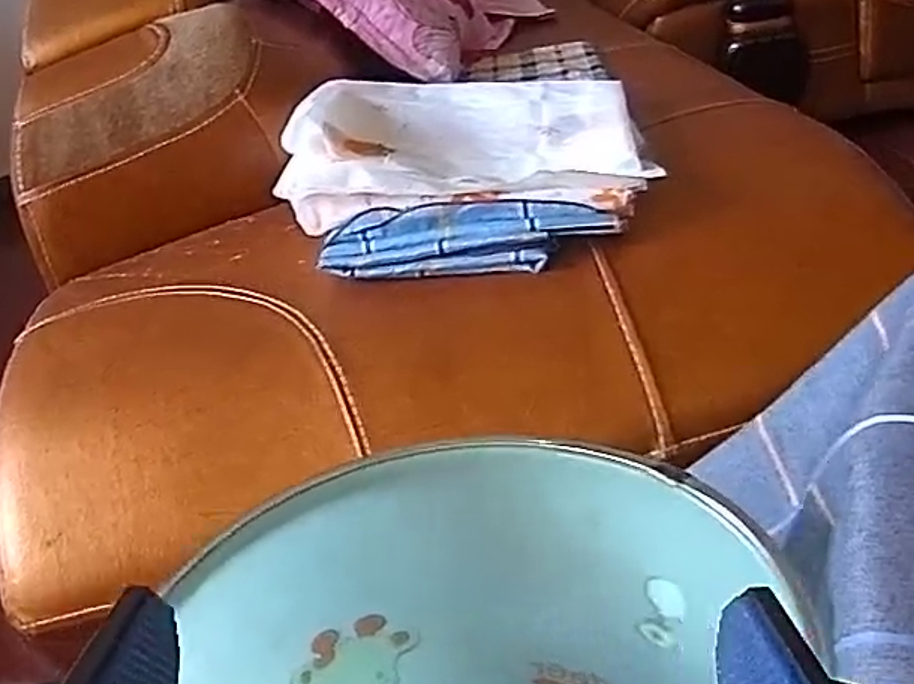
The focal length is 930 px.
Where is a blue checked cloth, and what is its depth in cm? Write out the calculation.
Location: (456, 238)
Edge pixels: (323, 246), (621, 230)
Apparent size = sqrt((621 - 323)^2 + (246 - 230)^2) = 298 px
Real size ≈ 28.5 cm
Distance = focal length * real size / apparent size = 930 * 28.5 / 298 = 88.9 cm
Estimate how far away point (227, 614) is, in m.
0.321
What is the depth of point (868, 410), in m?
0.299
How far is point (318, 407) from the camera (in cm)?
79.0
